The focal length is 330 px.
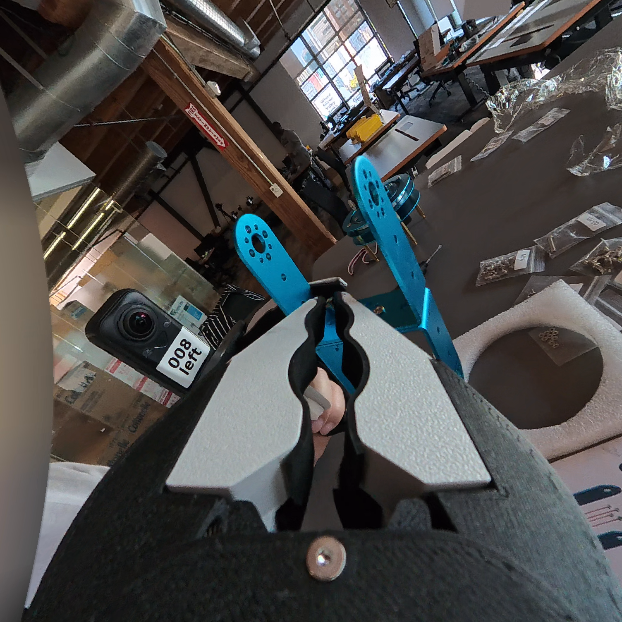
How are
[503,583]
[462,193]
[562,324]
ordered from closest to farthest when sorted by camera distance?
[503,583] → [562,324] → [462,193]

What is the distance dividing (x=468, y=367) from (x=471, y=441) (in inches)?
8.66

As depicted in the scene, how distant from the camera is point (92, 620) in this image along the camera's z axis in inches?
1.74

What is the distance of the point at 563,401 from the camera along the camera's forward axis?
0.663 ft

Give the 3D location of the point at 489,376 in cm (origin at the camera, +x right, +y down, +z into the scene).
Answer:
(14.2, 5.3, 25.2)

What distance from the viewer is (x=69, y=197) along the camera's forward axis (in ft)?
11.306

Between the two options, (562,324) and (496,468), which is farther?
(562,324)

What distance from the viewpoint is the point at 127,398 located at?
2.559 meters

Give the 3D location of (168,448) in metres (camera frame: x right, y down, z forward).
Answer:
(-0.030, 0.030, 0.072)

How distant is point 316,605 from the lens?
0.143ft

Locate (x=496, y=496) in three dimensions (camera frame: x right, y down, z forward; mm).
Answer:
(35, 35, 58)

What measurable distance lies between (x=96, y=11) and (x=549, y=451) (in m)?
3.261

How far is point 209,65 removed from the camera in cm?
521.2

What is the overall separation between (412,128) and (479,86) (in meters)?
2.568

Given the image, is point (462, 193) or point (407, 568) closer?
point (407, 568)

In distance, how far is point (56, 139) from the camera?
9.238ft

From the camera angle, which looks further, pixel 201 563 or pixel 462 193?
pixel 462 193

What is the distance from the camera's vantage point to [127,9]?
227.8 centimetres

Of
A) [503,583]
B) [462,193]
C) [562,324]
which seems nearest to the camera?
[503,583]

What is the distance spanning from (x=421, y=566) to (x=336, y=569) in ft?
0.041

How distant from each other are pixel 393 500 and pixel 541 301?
0.246 meters

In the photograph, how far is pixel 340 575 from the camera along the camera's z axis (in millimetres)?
47

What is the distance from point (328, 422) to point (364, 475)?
0.597 ft
